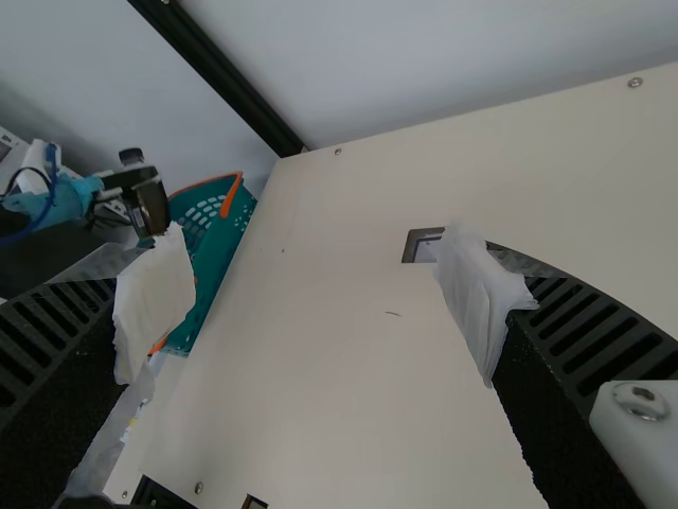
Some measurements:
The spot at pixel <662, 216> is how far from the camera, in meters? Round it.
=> Somewhere near 0.38 m.
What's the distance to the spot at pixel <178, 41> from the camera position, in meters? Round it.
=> 0.67 m from the camera.
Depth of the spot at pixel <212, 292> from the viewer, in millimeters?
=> 743 mm from the camera.
